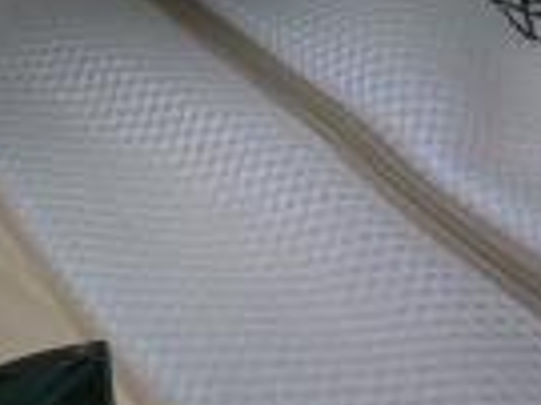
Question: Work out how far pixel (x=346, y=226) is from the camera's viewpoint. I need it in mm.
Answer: ~200 mm

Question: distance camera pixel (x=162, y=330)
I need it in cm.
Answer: ~18.9 cm

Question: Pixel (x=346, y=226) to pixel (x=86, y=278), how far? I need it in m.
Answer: ~0.058 m

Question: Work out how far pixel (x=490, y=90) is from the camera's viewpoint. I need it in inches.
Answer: ~8.7 in

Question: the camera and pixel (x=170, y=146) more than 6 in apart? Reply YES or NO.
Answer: YES

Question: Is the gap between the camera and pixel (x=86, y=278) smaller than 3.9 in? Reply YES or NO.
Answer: NO

